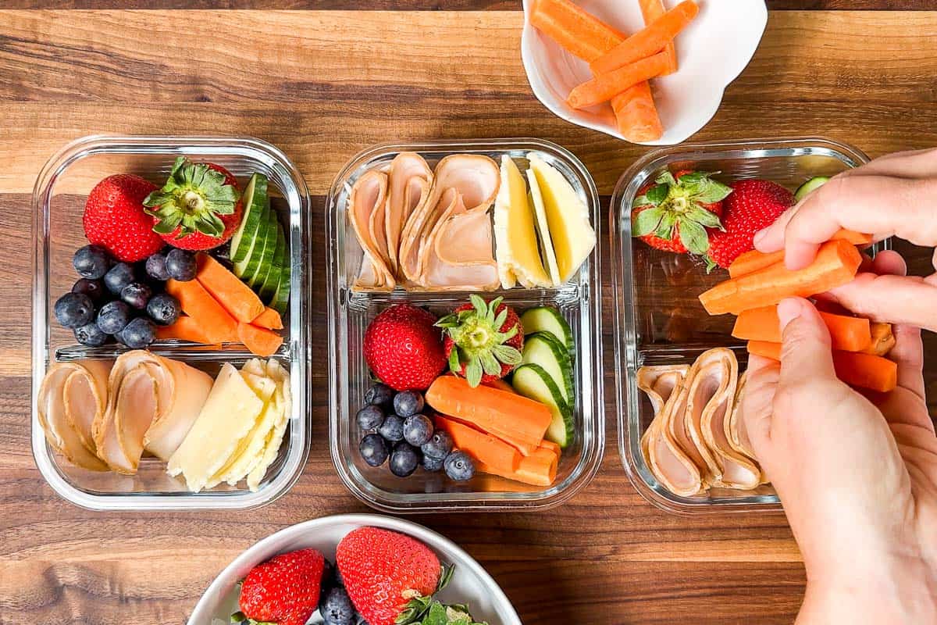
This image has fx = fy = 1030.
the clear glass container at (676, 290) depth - 58.8 cm
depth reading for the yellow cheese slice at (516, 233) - 54.7 cm
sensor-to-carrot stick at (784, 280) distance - 51.6 cm
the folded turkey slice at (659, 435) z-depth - 56.3 cm
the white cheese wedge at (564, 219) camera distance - 55.3 cm
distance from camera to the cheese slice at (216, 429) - 54.1 cm
